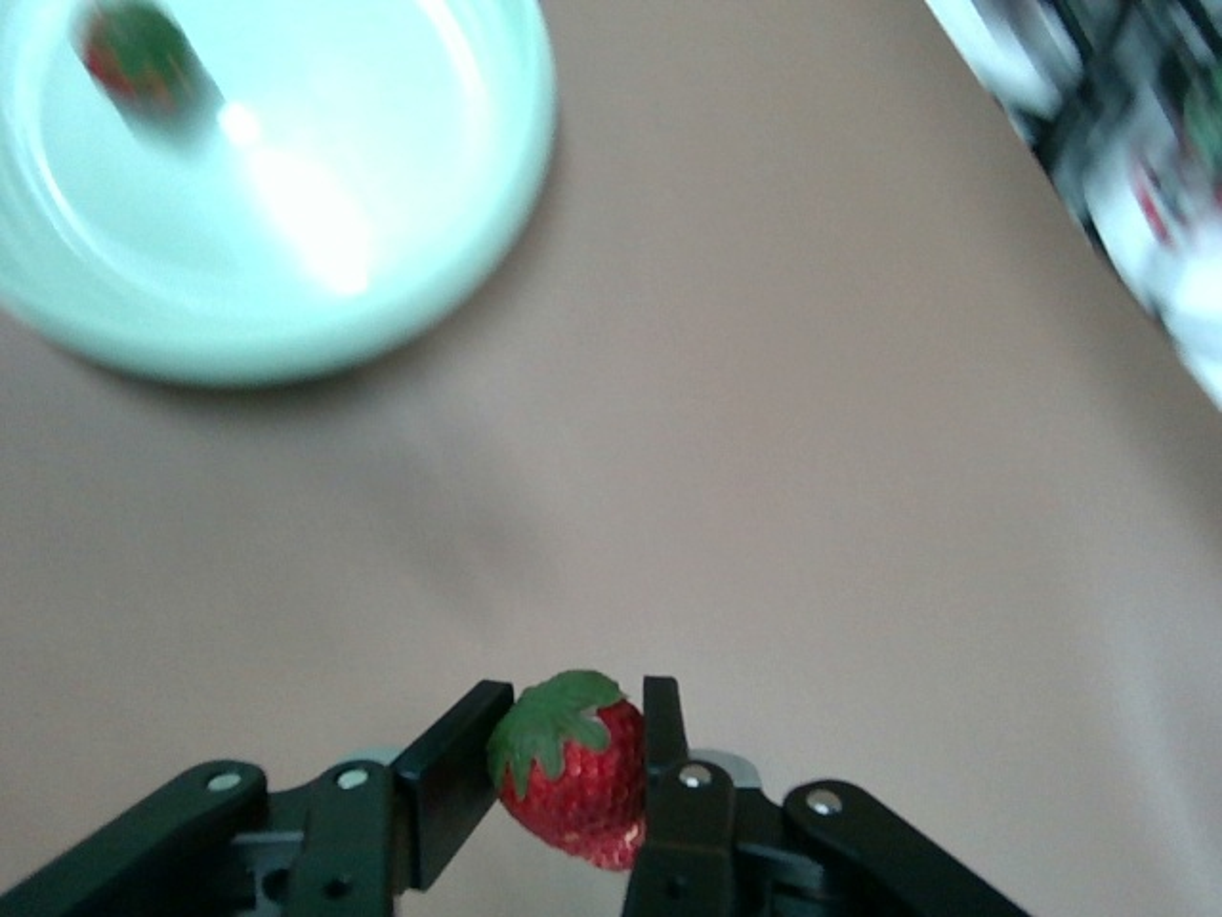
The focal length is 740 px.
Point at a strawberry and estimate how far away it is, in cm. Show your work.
Position in the image: (566, 749)
Endpoints: (566, 673), (566, 851)
Apparent size = 851 - 673 = 178 px
Actual size ≈ 3.0 cm
Distance from the camera = focal length · actual size / apparent size = 740 · 3.0 / 178 = 12.5 cm
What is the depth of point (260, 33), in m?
0.253
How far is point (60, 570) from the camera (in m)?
0.228
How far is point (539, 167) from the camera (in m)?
0.246
